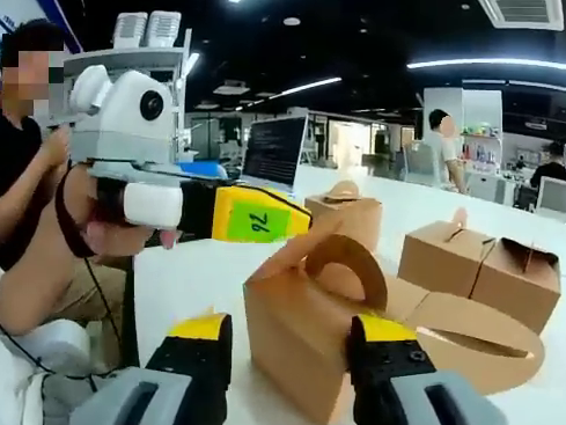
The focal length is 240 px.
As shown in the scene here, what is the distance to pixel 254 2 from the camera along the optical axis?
2.115 meters

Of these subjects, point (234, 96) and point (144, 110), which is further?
point (234, 96)

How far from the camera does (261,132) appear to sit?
35.28 inches

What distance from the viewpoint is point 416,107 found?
446.3 centimetres

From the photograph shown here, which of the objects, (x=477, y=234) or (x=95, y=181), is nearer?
(x=95, y=181)

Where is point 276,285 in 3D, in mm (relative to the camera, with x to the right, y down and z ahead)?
(-5, 46, 150)

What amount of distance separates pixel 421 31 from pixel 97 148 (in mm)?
3681

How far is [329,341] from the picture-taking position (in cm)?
10.9

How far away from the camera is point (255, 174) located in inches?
35.14

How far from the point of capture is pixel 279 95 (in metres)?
5.125

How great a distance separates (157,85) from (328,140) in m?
5.375

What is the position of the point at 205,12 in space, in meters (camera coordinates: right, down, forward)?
(-1.038, -2.570, 2.232)

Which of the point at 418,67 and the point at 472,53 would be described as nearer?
the point at 472,53

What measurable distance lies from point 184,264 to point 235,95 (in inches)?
226.19

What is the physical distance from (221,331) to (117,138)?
0.432ft

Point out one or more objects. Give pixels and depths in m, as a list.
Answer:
- open paper box (304, 329): 0.116 m

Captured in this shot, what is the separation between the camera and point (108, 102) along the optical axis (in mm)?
115

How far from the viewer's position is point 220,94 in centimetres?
522.5
